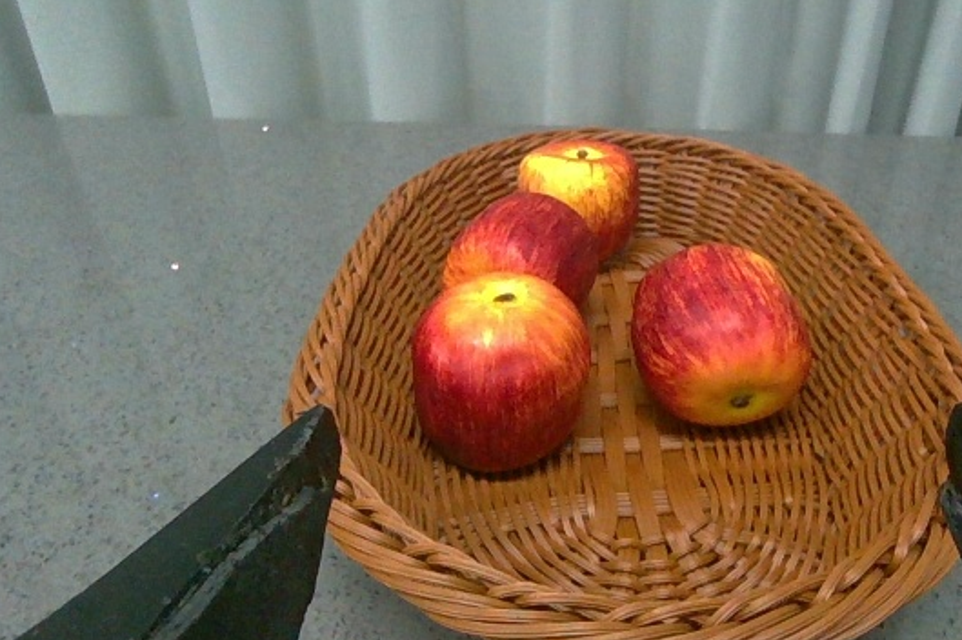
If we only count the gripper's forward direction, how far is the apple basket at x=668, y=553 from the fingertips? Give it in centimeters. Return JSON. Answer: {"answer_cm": 8.8}
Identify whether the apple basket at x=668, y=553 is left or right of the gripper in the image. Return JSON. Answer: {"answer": "right"}
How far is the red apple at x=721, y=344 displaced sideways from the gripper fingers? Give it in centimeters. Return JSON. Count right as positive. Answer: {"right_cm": 4.9}
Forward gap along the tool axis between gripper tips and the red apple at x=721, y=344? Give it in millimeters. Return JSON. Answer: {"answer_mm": 139}
